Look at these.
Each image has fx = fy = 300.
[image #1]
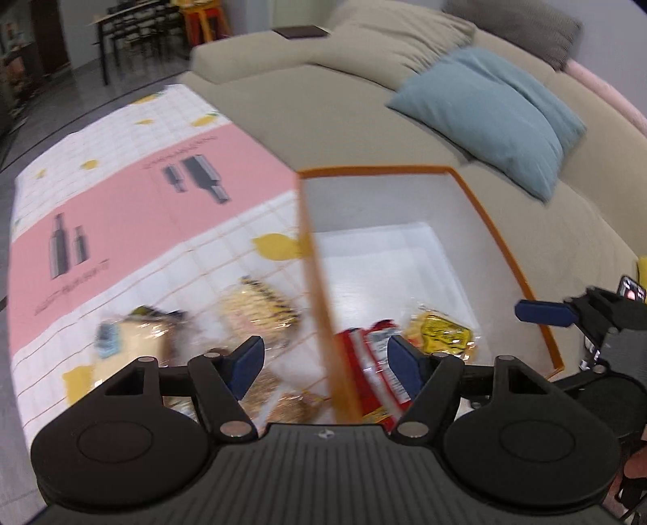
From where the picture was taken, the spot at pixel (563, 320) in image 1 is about 0.169 meters away.
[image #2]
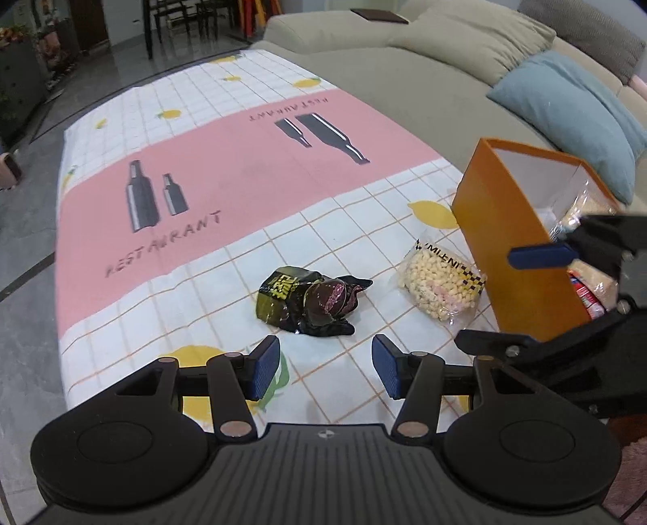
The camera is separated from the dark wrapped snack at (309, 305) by 0.261 meters.
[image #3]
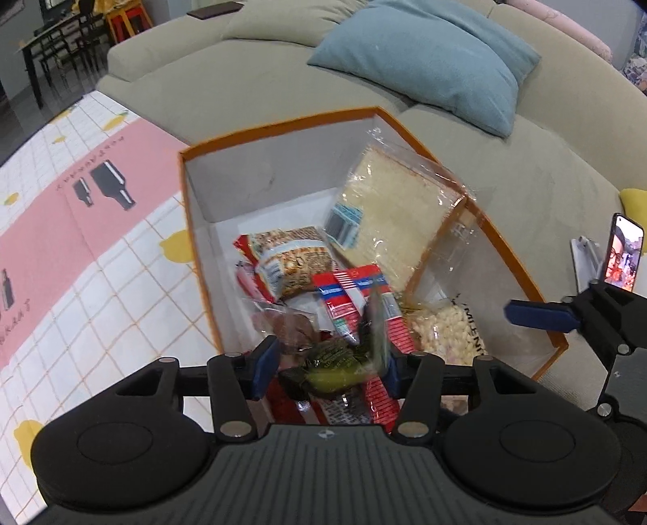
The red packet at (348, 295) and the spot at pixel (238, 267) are 0.122 meters apart.
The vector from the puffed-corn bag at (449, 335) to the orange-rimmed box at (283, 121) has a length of 0.236 meters.
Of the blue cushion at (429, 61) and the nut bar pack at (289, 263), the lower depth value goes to the nut bar pack.
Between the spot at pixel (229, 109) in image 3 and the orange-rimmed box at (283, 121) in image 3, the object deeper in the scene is the spot at pixel (229, 109) in image 3.
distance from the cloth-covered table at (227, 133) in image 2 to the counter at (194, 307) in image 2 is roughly 0.313 meters
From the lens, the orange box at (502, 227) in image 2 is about 0.266 meters away.
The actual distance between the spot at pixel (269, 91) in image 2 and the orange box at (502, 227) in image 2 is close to 0.523 meters.
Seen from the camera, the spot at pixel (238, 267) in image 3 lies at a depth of 0.284 meters.
